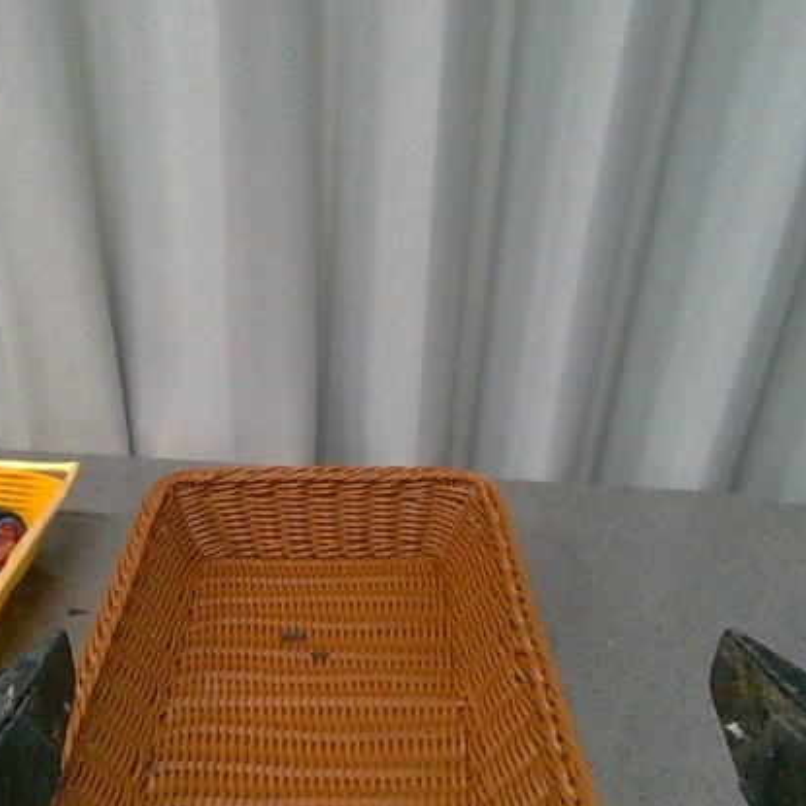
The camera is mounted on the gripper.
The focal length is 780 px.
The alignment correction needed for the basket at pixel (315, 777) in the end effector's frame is 0.008 m to the left and 0.269 m down.
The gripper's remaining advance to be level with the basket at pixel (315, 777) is 0.194 m.
